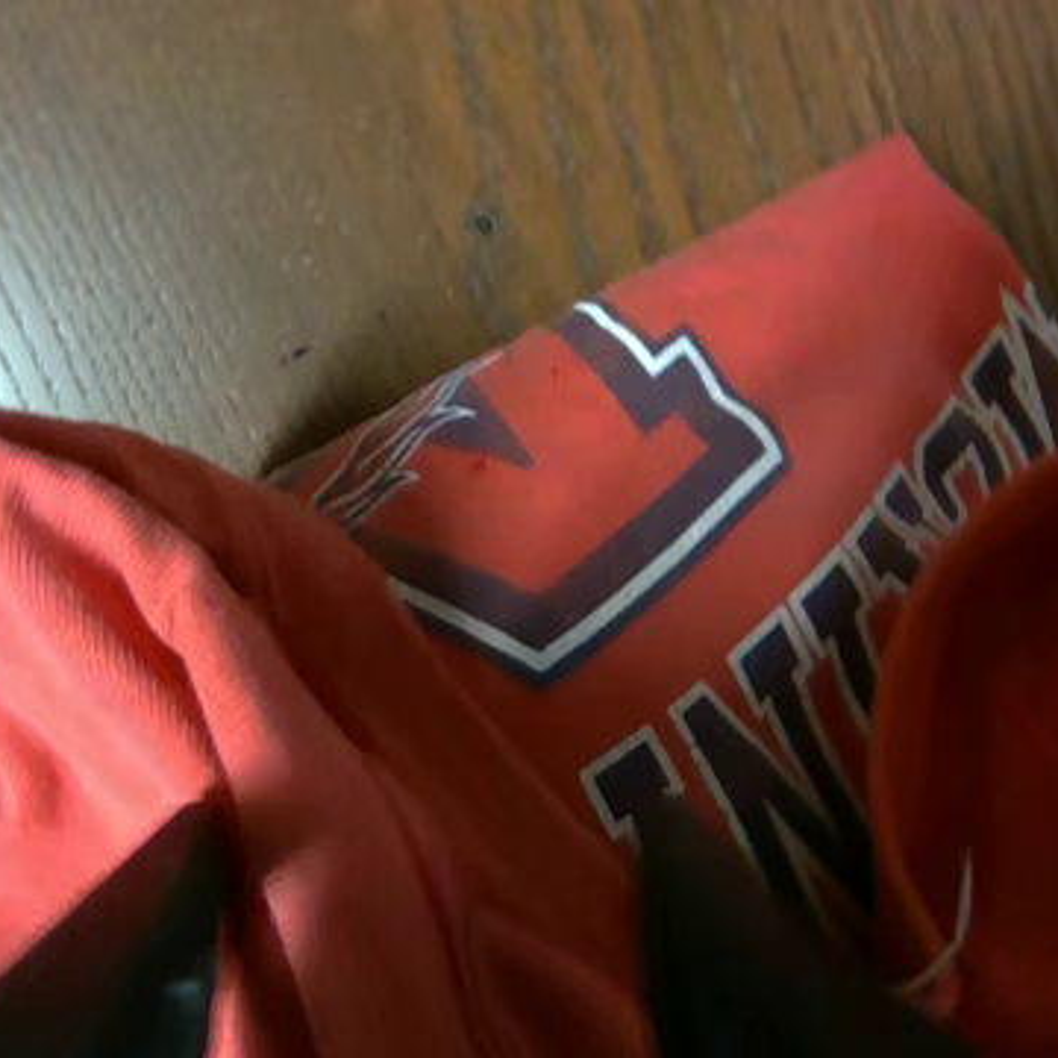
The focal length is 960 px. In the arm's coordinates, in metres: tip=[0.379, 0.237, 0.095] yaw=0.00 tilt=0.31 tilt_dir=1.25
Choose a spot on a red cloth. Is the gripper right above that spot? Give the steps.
Red cloth: at (650, 504)
Going straight down, the gripper lands at: (407, 804)
Error right in the image ≈ 0.037 m
Error up in the image ≈ 0.032 m
Image right, in the arm's axes = (cos(yaw), sin(yaw)) = (cos(0.00), sin(0.00)) = (1.000, 0.000)
Image up, in the arm's axes = (-sin(yaw), cos(yaw)) = (0.000, 1.000)
Move = error right × image right + error up × image up = 0.037 × (1.000, 0.000) + 0.032 × (0.000, 1.000) = (0.037, 0.032) m
New position = tip + move = (0.379, 0.237) + (0.037, 0.032) = (0.416, 0.269) m
Distance to move = √(0.037² + 0.032²) = 0.049 m
Lined up (within 0.02 m)? 0.049 ≥ 0.02, so no
